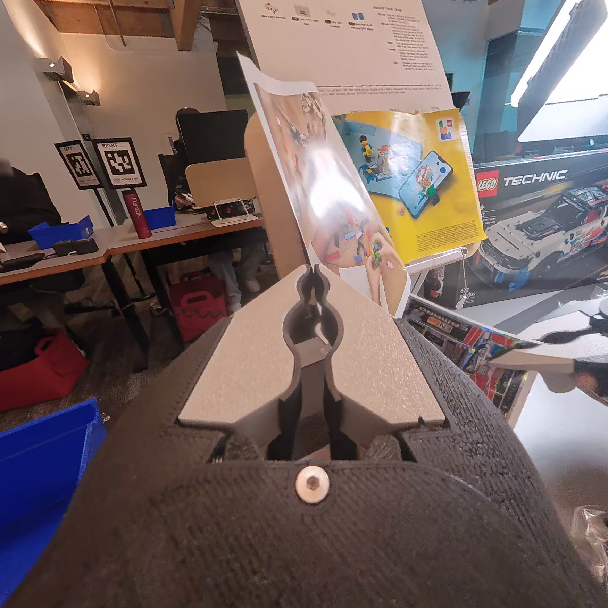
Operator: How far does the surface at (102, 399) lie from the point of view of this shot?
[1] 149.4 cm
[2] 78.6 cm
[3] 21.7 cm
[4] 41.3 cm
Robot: 1
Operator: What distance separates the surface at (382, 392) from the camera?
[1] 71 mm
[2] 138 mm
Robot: 1
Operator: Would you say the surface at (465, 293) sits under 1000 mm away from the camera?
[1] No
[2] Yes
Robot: 2
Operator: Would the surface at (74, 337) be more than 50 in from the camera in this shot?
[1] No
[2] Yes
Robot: 2
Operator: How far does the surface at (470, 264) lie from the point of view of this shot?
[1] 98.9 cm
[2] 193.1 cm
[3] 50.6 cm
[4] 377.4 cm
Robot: 3
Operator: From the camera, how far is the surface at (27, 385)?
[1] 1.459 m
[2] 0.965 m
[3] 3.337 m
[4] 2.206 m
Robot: 1
